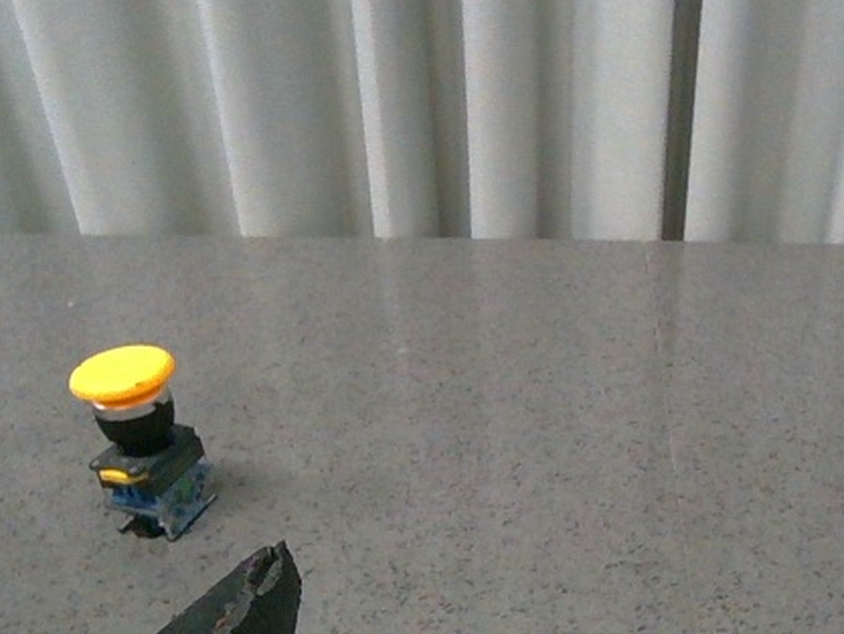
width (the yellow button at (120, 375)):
1.5 inches
